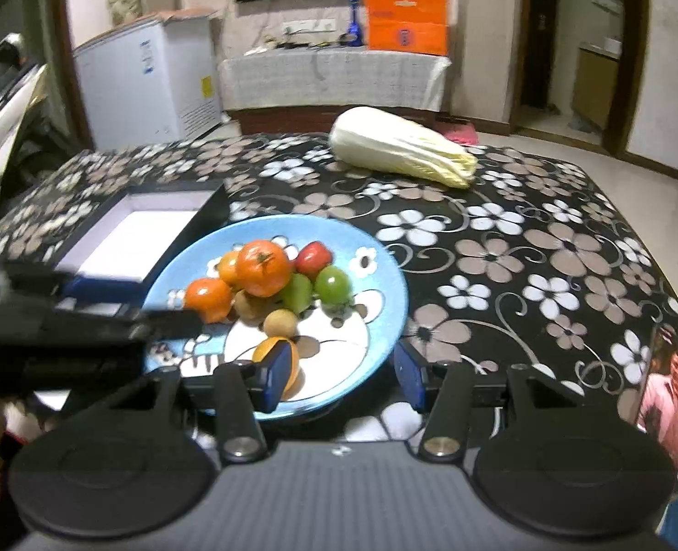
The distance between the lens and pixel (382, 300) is 26.2 cm.
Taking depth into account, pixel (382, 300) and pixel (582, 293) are 21.0 cm apart.
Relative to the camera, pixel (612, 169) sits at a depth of 165.9 cm.
